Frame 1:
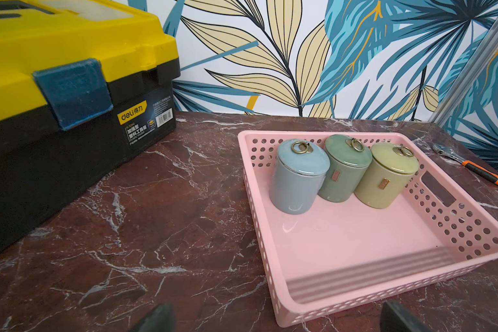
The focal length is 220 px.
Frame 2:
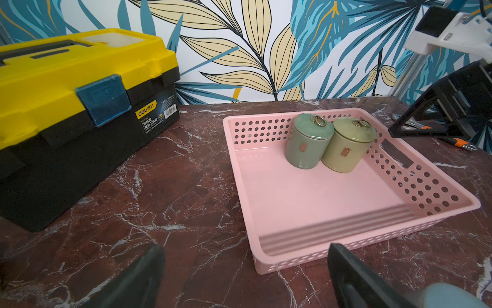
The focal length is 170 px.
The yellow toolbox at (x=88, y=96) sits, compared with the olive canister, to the left in the photo.
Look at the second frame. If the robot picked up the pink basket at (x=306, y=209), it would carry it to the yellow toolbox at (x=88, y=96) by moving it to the left in the frame.
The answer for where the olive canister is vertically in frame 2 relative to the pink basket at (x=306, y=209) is up.
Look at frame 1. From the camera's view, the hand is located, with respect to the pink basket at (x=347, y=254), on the left.
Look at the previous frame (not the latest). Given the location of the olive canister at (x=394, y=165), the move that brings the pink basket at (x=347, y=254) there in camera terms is 8.3 centimetres to the right, 12.6 centimetres up and 2.2 centimetres forward.
